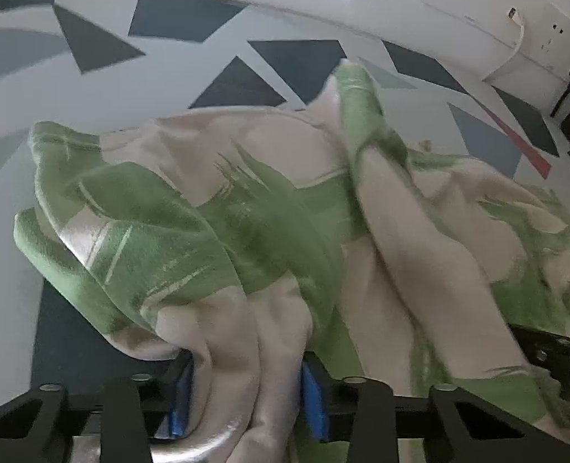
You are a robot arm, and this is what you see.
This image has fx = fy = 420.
Estimate the distance between the camera and the spot at pixel (192, 329). No need to be exact. Write numbers in words.
Thirteen centimetres
Estimate the distance between the camera and the spot at pixel (560, 75). No need to be exact. Write numbers in words.
Fifty-one centimetres
Estimate the distance between the camera and the spot at pixel (405, 258). No need to be exact. Write numbers in words.
Twenty centimetres
Estimate the distance between the camera and the spot at pixel (373, 142). No need to be exact. Write numbers in words.
Twenty-two centimetres
Estimate the distance between the camera and the spot at pixel (164, 25). No need to be exact. Write numbers in words.
Thirty-two centimetres
Estimate the distance between the camera and the spot at pixel (185, 37). No need to be exact. Write numbers in words.
Thirty-two centimetres
How far away from the viewer does the spot at pixel (434, 142) sit? No need to be exact. Write numbers in words.
Thirty-four centimetres
